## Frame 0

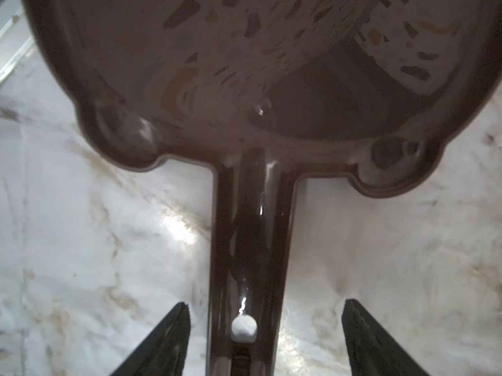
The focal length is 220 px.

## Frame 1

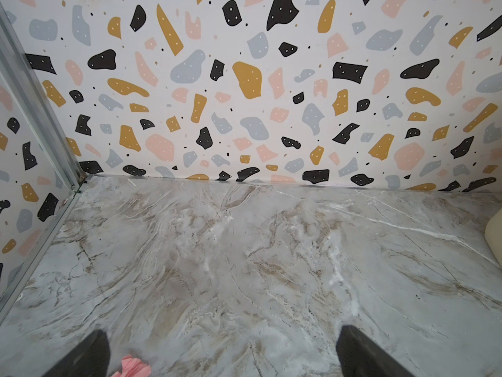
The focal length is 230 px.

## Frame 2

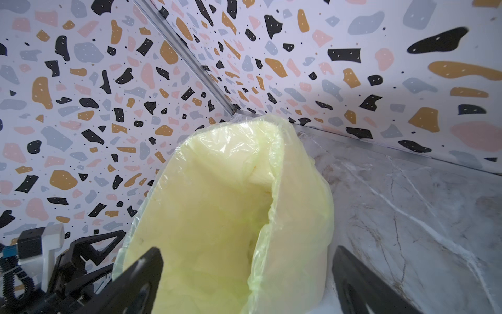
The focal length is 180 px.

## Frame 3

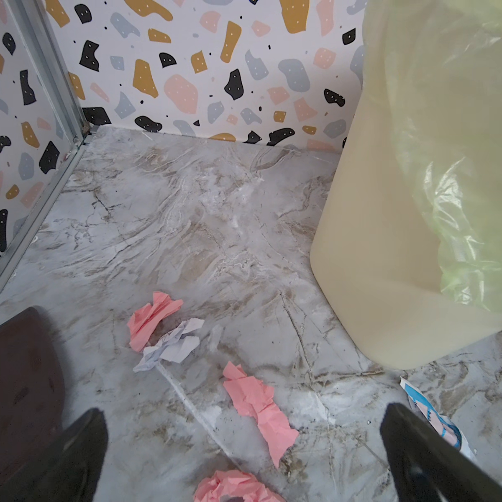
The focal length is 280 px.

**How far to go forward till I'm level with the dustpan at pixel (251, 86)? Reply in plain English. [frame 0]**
About 3.5 centimeters.

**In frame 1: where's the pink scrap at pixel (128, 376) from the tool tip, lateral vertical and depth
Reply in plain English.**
That's 10.4 centimeters left, 18.5 centimeters down and 9.7 centimeters forward.

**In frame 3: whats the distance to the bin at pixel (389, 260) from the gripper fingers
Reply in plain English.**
The gap is 17.9 centimeters.

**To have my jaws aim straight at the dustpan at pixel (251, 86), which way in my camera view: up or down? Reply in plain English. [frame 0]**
Up, toward the dustpan at pixel (251, 86).

